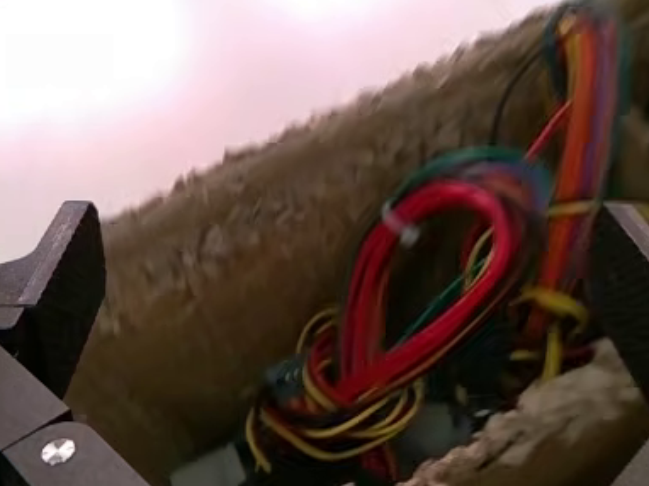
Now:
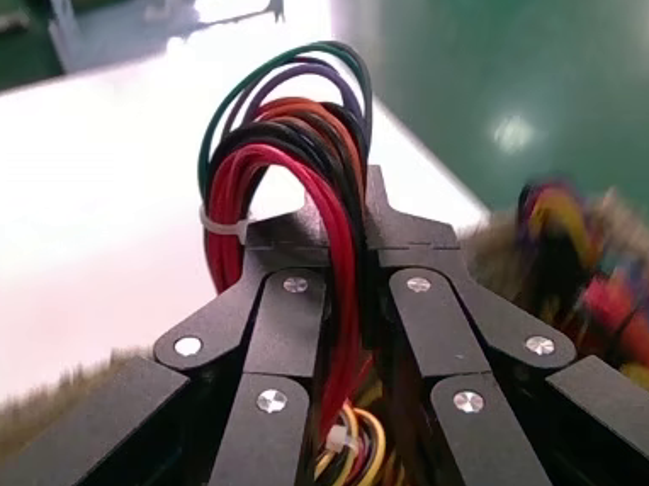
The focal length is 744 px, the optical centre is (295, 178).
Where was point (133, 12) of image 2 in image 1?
out of view
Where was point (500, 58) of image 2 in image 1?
out of view
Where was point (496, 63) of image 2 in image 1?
out of view
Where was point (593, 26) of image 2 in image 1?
out of view
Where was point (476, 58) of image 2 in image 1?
out of view
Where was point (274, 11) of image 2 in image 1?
out of view
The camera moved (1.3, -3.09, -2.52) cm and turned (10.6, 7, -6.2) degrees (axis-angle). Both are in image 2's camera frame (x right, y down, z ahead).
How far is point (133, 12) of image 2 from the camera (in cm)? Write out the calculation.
Same point in image 1: out of view, so can't triangulate
Depth by eye ≈ 168.0 cm
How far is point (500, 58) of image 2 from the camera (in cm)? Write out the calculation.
Same point in image 1: out of view, so can't triangulate
Depth by eye ≈ 232.6 cm
